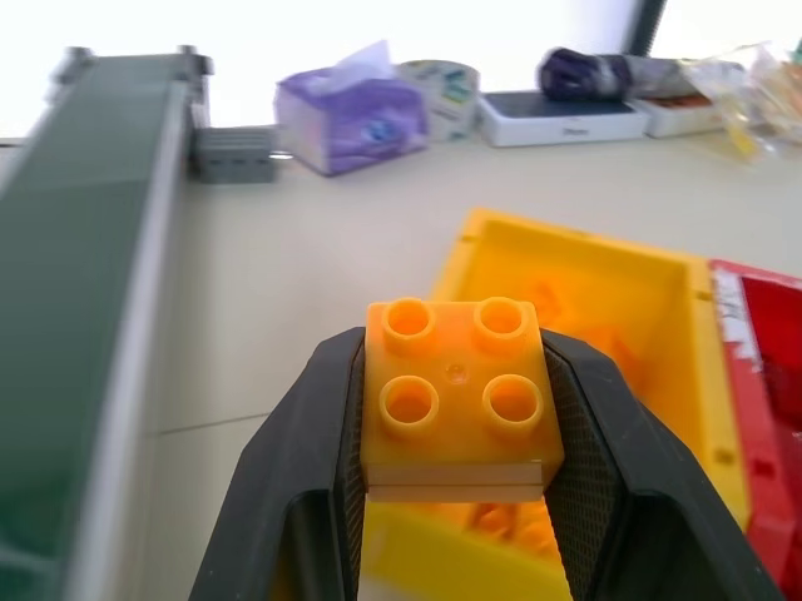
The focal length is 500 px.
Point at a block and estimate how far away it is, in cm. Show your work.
Position in the image: (456, 400)
Edge pixels: (462, 302), (462, 502)
Size in the image = 502 - 302 = 200 px
Physical size ~ 3.6 cm
Distance = focal length * physical size / size in the image = 500 * 3.6 / 200 = 9.0 cm
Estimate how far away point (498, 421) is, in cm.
7.7
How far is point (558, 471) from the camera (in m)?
0.079
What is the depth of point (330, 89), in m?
0.453
